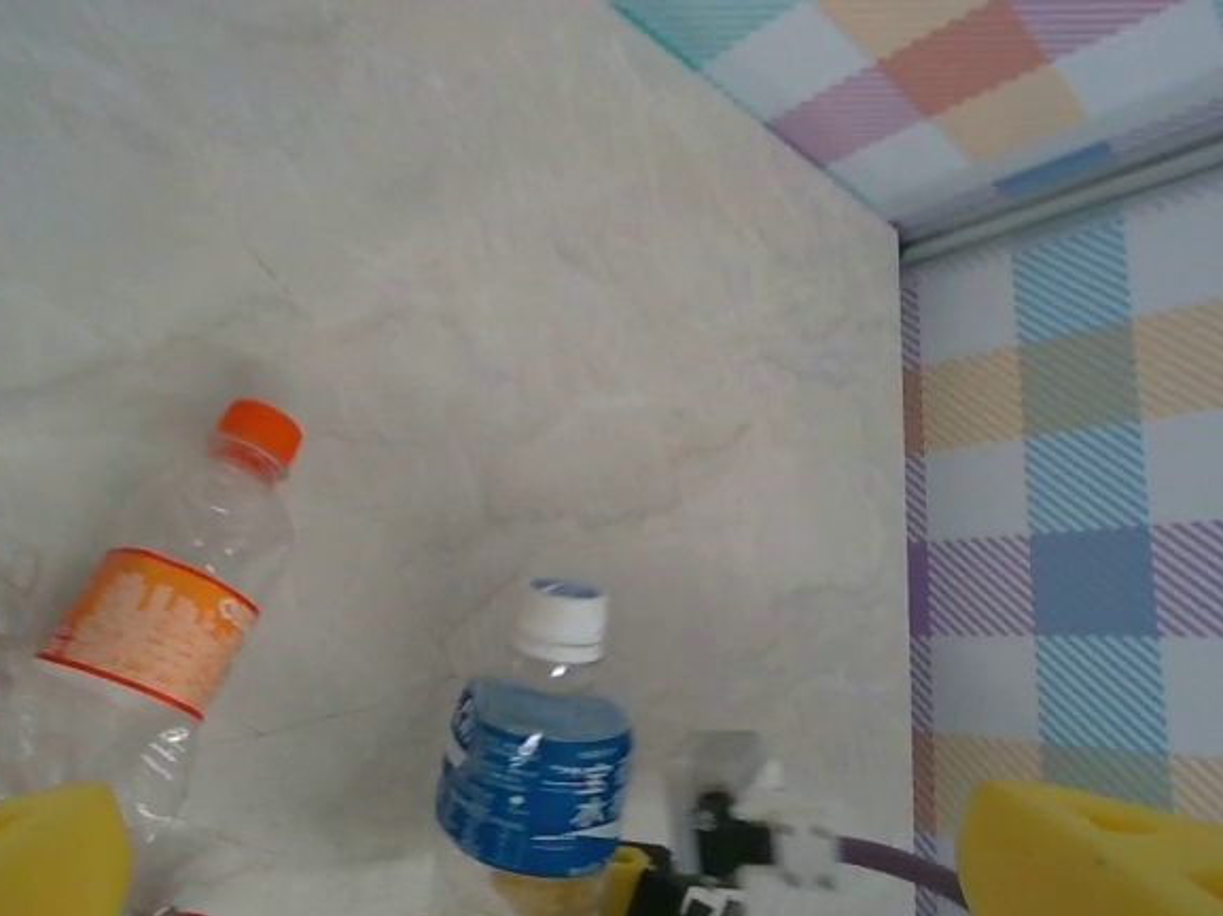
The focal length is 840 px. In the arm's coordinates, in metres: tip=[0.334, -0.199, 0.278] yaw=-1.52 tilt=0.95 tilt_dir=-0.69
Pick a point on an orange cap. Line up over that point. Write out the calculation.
Orange cap: at (253, 423)
Spot straight below the gripper: (12, 725)
Gap right in the picture: about 0.057 m
Gap up in the picture: about 0.106 m
Picture right, in the arm's axes = (cos(yaw), sin(yaw)) = (cos(-1.52), sin(-1.52)) = (0.051, -0.999)
Picture up, in the arm's axes = (-sin(yaw), cos(yaw)) = (0.999, 0.051)
Move = gap right * picture right + gap up * picture up = 0.057 * (0.051, -0.999) + 0.106 * (0.999, 0.051) = (0.109, -0.052) m
New position = tip + move = (0.334, -0.199) + (0.109, -0.052) = (0.443, -0.251) m
Distance to move = sqrt(0.109^2 + (-0.052)^2) = 0.121 m
Already lined up (within 0.02 m)? 0.121 >= 0.02, so no
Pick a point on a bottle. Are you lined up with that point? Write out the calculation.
Bottle: at (539, 747)
Spot straight below the gripper: (12, 725)
Gap right in the picture: about 0.118 m
Gap up in the picture: about -0.005 m
Picture right, in the arm's axes = (cos(yaw), sin(yaw)) = (cos(-1.52), sin(-1.52)) = (0.051, -0.999)
Picture up, in the arm's axes = (-sin(yaw), cos(yaw)) = (0.999, 0.051)
Move = gap right * picture right + gap up * picture up = 0.118 * (0.051, -0.999) + (-0.005) * (0.999, 0.051) = (0.001, -0.118) m
New position = tip + move = (0.334, -0.199) + (0.001, -0.118) = (0.335, -0.317) m
Distance to move = sqrt(0.001^2 + (-0.118)^2) = 0.118 m
Lined up (within 0.02 m)? 0.118 >= 0.02, so no
